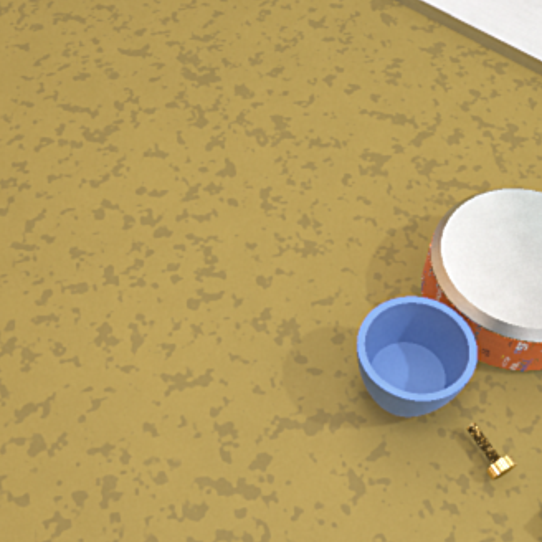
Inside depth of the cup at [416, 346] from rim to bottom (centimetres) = 2.6 centimeters
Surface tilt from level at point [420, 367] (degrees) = 0 degrees
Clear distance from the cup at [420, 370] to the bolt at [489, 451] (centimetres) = 1.4 centimeters
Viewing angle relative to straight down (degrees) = 35 degrees
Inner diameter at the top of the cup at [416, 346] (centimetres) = 4.3 centimeters
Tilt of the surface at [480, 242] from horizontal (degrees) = 0 degrees
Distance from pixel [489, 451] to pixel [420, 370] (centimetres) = 4.5 centimeters
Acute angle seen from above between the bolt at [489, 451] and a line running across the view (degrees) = 61 degrees
